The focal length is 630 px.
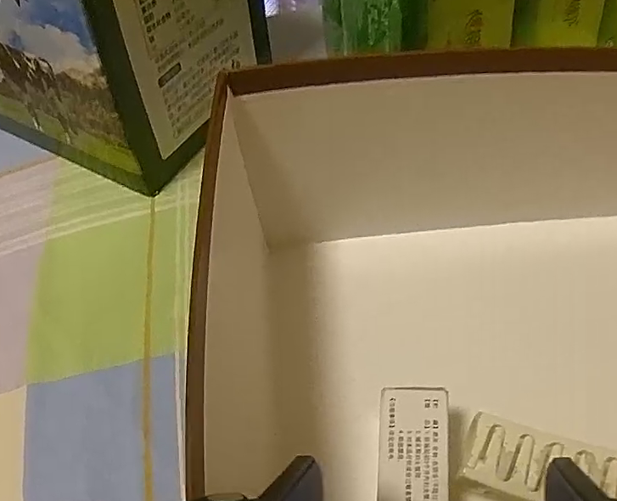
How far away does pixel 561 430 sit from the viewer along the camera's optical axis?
0.262m

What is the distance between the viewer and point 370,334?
0.997 ft

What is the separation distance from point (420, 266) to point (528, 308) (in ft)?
0.196

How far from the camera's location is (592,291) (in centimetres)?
30.3

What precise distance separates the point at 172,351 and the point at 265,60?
20.6 cm

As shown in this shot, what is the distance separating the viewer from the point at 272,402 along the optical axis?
10.98 inches

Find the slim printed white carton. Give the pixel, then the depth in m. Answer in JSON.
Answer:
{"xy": [415, 484], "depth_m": 0.219}

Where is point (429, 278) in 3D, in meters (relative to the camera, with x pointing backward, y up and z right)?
(-0.320, -0.014, 0.062)

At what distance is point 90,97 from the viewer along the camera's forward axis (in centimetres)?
32.7

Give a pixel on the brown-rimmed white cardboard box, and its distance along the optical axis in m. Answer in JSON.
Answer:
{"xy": [536, 187], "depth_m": 0.309}

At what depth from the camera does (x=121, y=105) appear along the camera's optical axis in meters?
0.324

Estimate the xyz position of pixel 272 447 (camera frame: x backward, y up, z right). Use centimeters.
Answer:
(-26.1, -8.3, -1.7)

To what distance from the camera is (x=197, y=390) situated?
0.574 feet

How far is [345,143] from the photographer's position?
28.3 cm

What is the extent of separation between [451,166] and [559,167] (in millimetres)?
56

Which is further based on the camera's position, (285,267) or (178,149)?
(178,149)

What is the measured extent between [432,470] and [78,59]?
0.260 m

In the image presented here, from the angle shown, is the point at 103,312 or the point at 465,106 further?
the point at 103,312

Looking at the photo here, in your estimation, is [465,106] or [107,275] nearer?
[465,106]
